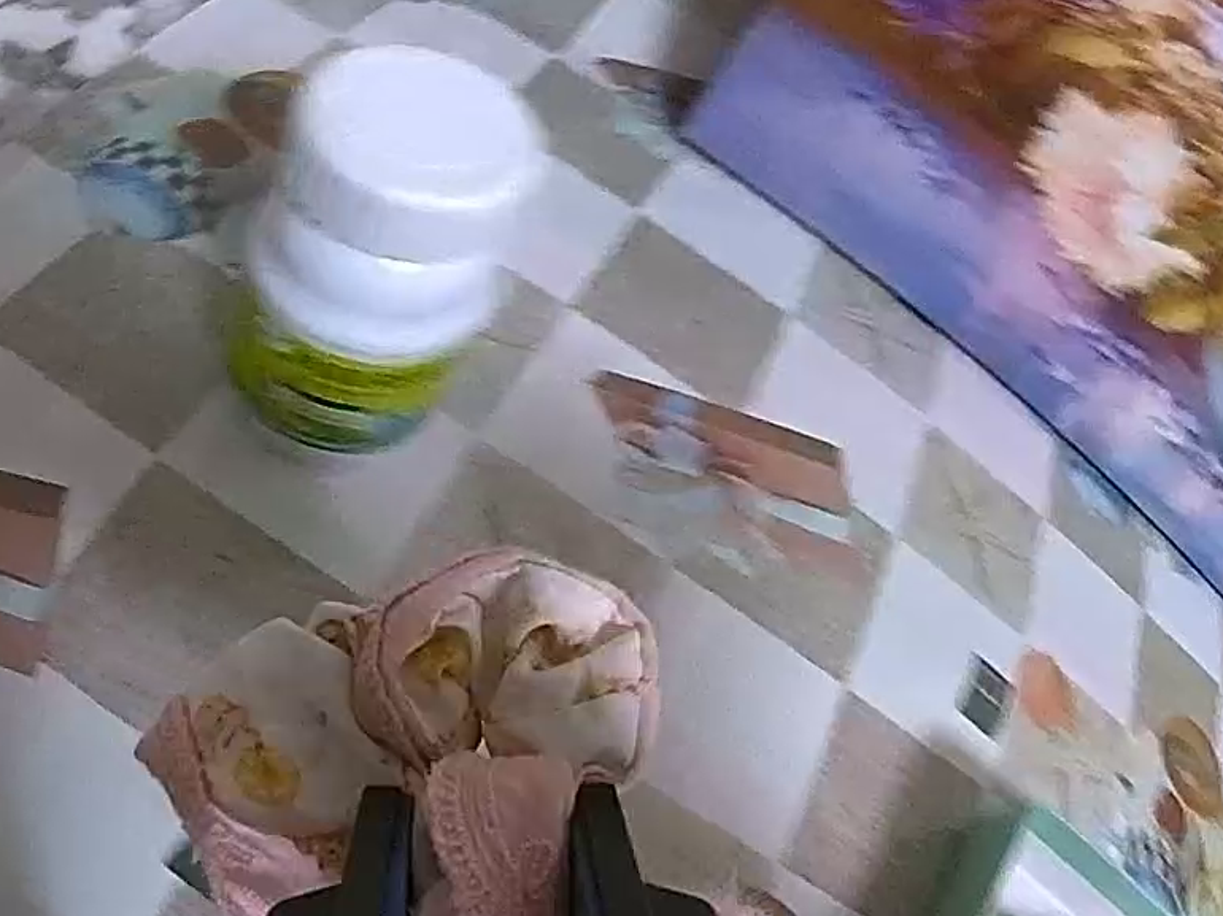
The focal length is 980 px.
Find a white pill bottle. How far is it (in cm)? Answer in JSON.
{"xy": [415, 161], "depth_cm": 17.4}
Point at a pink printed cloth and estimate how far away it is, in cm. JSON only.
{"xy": [502, 683], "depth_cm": 12.3}
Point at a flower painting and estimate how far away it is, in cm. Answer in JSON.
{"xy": [1217, 53], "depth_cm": 24.7}
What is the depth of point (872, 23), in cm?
30.3
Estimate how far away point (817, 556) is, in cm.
29.9
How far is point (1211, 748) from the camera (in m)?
0.33
